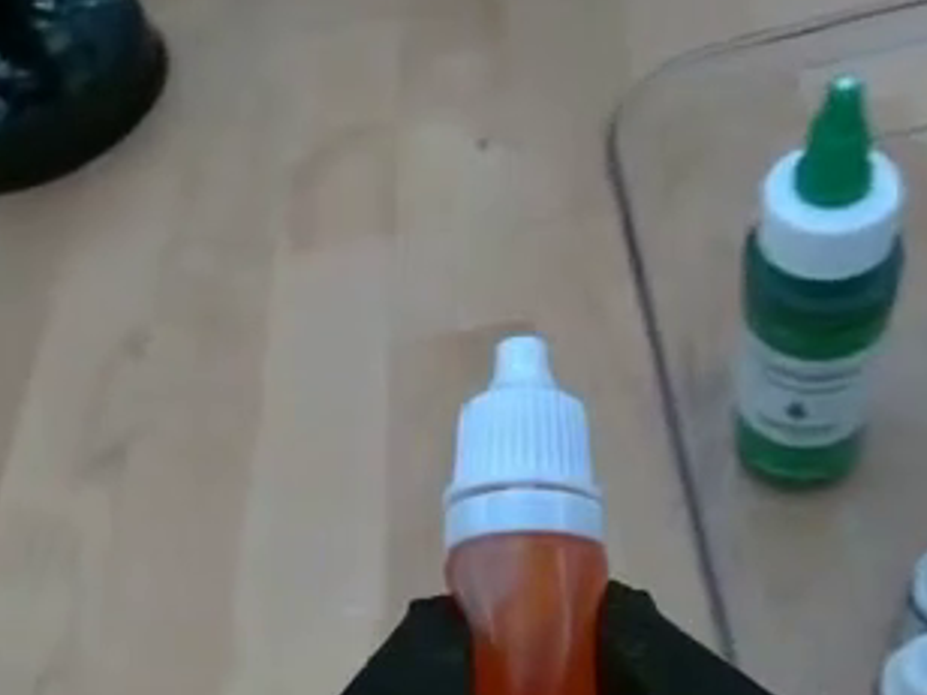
**Asked which side of the white cap near column 525, row 488 the green bottle near column 826, row 239 is on, which answer would be a lie, right or left?**
Left

**Which of the green bottle near column 826, row 239 or the white cap near column 525, row 488 would a ball rolled straight from the camera at constant speed hit first, if aimed at each in turn?**
The white cap

**After rotating the photo 90 degrees clockwise, is the white cap near column 525, row 488 higher or lower than the green bottle near column 826, row 239?**
Higher

**If this scene were split into depth-ordered layers for compositing, would the layer for the white cap near column 525, row 488 sit above the layer for the green bottle near column 826, row 239?**
Yes

